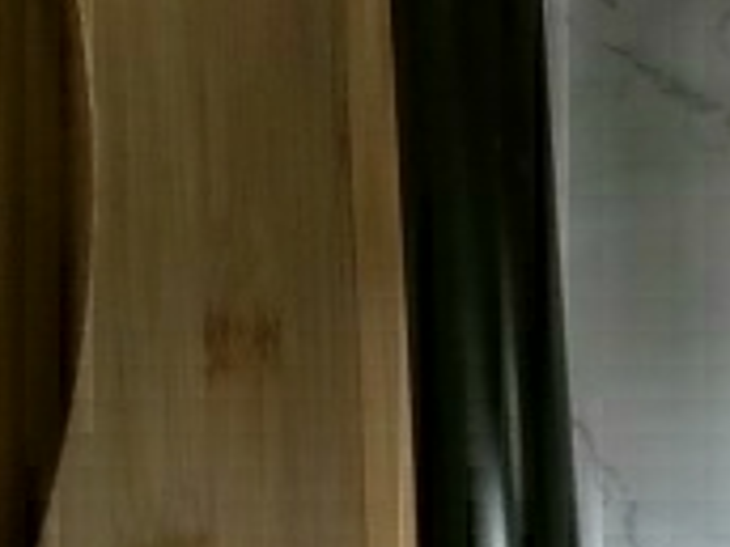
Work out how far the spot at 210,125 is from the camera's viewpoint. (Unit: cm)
~21.0 centimetres
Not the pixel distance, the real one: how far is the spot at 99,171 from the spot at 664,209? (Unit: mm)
~117 millimetres
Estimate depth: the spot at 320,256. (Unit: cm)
~23.7 centimetres
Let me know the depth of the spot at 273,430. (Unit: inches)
~8.6 inches
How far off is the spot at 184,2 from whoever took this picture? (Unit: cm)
~20.6 centimetres
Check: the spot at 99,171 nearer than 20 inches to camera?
yes
